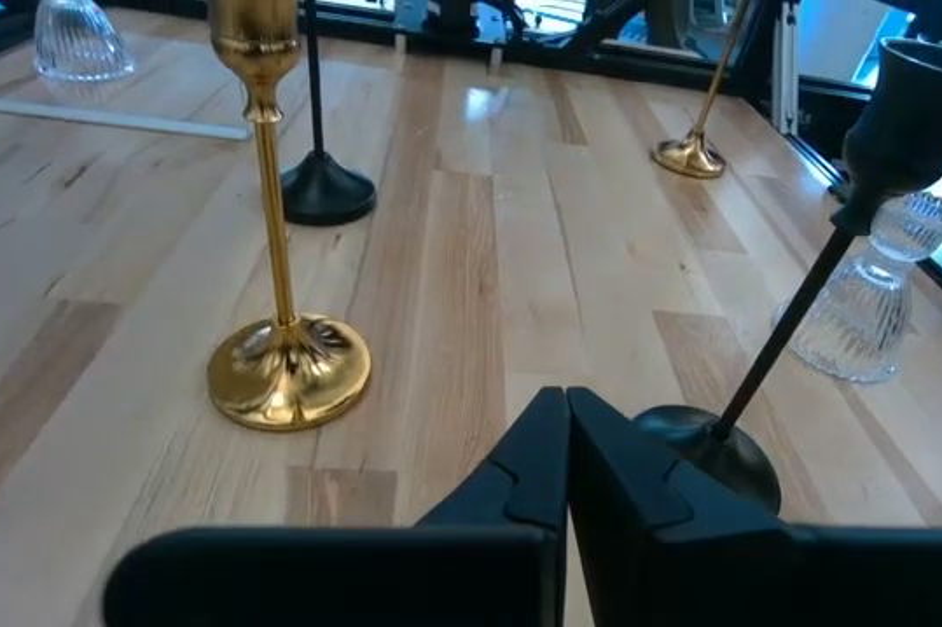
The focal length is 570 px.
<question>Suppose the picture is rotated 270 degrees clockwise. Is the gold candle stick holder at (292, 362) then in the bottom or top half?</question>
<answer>bottom</answer>
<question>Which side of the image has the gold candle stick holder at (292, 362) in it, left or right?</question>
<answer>left</answer>
